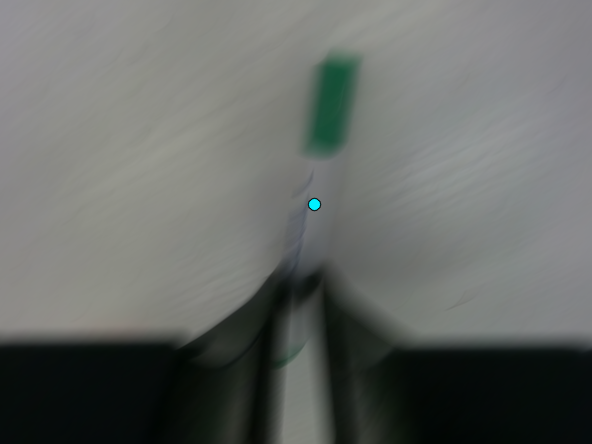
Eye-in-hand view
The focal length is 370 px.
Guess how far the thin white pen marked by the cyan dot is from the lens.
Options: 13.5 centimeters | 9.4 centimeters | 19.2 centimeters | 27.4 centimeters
13.5 centimeters
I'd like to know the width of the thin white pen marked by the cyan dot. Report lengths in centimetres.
1.3 centimeters
